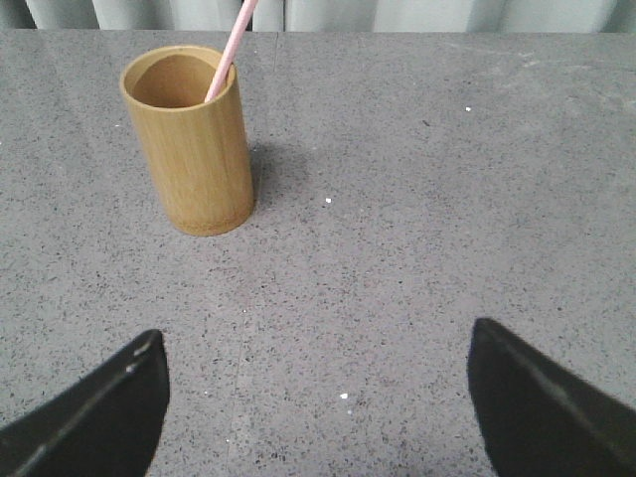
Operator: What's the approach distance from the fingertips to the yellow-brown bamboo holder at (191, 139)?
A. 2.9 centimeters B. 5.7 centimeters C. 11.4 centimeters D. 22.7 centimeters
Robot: D.
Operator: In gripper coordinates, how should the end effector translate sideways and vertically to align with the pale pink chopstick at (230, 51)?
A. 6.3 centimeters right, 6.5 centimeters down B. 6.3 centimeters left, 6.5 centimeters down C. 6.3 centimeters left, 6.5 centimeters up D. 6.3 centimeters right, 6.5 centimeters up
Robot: C.
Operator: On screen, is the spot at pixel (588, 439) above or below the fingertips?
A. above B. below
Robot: B.
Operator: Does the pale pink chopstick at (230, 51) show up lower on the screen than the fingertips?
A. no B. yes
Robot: A.
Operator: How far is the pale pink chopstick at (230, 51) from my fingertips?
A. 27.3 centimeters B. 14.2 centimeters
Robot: A.
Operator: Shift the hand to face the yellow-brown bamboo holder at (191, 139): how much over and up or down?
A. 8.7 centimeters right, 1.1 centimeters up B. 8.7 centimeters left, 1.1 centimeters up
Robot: B.
